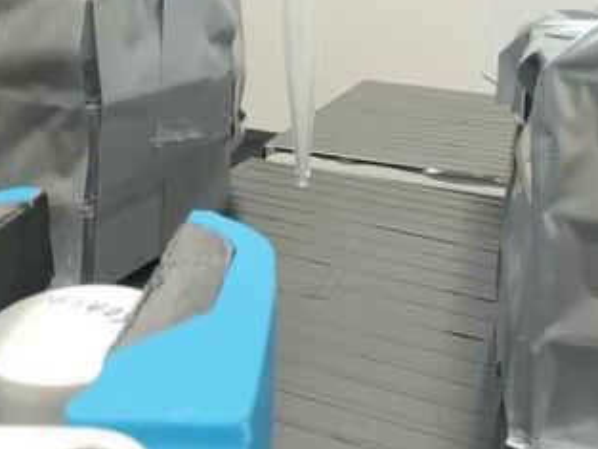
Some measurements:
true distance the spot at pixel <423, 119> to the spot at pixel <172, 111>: 30.9 centimetres
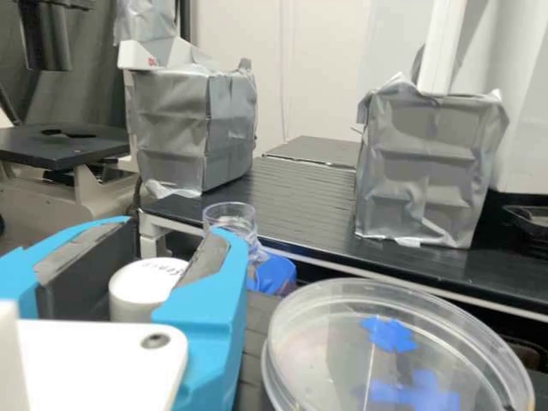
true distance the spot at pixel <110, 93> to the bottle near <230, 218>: 126.8 centimetres
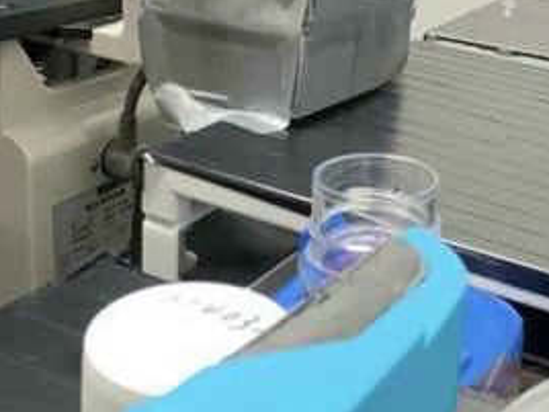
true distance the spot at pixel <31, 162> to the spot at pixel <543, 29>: 35.9 centimetres
